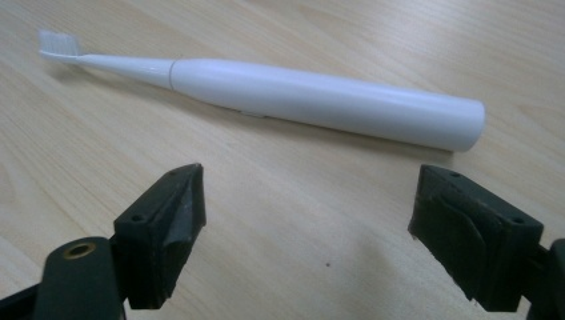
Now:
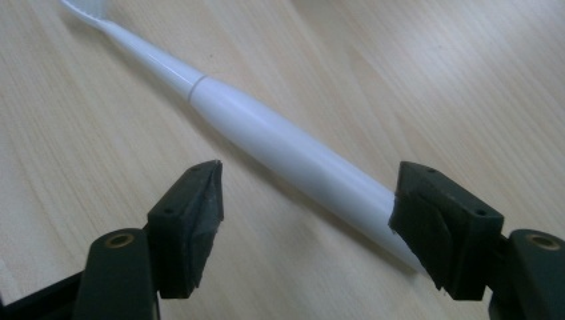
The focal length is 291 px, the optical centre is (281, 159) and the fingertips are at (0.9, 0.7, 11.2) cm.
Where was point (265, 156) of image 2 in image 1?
[260, 102]
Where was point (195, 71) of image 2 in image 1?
[165, 60]
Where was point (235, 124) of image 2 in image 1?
[219, 87]
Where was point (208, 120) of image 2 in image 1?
[194, 97]
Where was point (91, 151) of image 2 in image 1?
[102, 161]
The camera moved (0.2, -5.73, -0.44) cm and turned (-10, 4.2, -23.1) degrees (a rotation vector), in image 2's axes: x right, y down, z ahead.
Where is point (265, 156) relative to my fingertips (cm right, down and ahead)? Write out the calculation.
In image 1: (260, 102)
Lens distortion: small
With the camera's turn undone = (260, 102) rotated by (10, -4.2, 23.1) degrees = (273, 39)
Shift in y = 39 - 156 = -117 px
Pixels from centre = 39 - 159 = -120 px
Depth = (focal length * move down - pixels from centre * move ahead) / shift = (291 * (-5.73) - (-120) * (-0.44)) / (-117) = (-1667.43 - 52.8) / (-117) = -1720.23 / (-117) = 14.7 cm
Right of the camera = (x - centre x) * depth / focal length = (265 - 281) * 14.7 / 291 = -0.8 cm
Down from the camera = (y - centre y) * depth / focal length = (156 - 159) * 14.7 / 291 = -0.2 cm
Offset = (right, down, depth) - fingertips = (-0.8, -0.2, 14.7) - (0.9, 0.7, 11.2) = (-1.7, -0.9, 3.5) cm
Between the fingers? no
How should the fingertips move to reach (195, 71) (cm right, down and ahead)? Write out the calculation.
In image 1: (165, 60)
Lens distortion: small
With the camera's turn undone = (165, 60) rotated by (10, -4.2, 23.1) degrees = (193, -52)
Shift in y = -52 - 71 = -123 px
Pixels from centre = -52 - 159 = -211 px
Depth = (focal length * move down - pixels from centre * move ahead) / shift = (291 * (-5.73) - (-211) * (-0.44)) / (-123) = (-1667.43 - 92.84) / (-123) = -1760.27 / (-123) = 14.3 cm
Right of the camera = (x - centre x) * depth / focal length = (195 - 281) * 14.3 / 291 = -4.2 cm
Down from the camera = (y - centre y) * depth / focal length = (71 - 159) * 14.3 / 291 = -4.3 cm
Offset = (right, down, depth) - fingertips = (-4.2, -4.3, 14.3) - (0.9, 0.7, 11.2) = (-5.1, -5.0, 3.1) cm
Between the fingers? no
